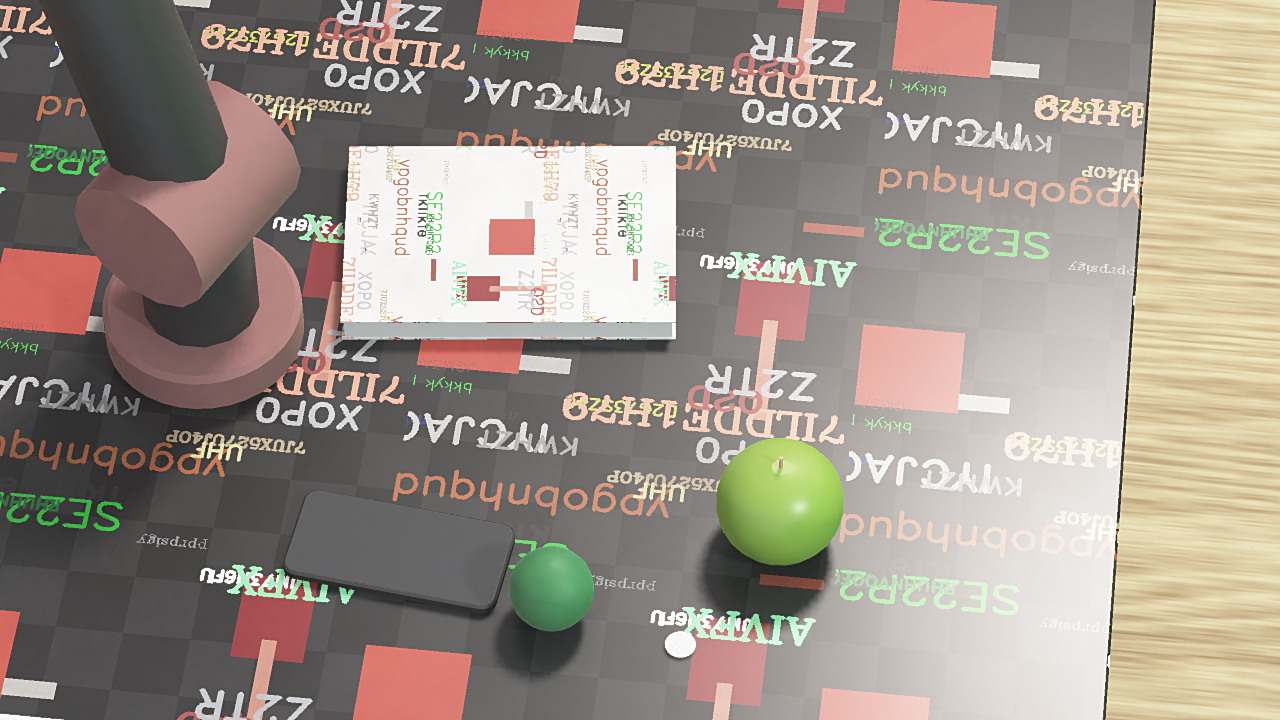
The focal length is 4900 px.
From this vantage point, how far off is the book at (510, 243)?
(A) 5.3 ft
(B) 7.6 ft
(C) 10.9 ft
(C) 10.9 ft
From this vantage point, how far off is the coin at (680, 645)?
(A) 3.6 ft
(B) 17.5 ft
(C) 10.3 ft
(D) 6.1 ft
(C) 10.3 ft
Guess how far pixel (190, 242) is from the lens.
(A) 40.9 ft
(B) 20.4 ft
(C) 10.2 ft
(D) 81.9 ft
(C) 10.2 ft
Please estimate how far pixel (225, 302) lies from the ball at (551, 588).
(A) 1.0 ft
(B) 1.7 ft
(A) 1.0 ft
Range to pixel (434, 593)?
(A) 10.3 ft
(B) 7.3 ft
(C) 14.6 ft
(D) 5.2 ft
(A) 10.3 ft
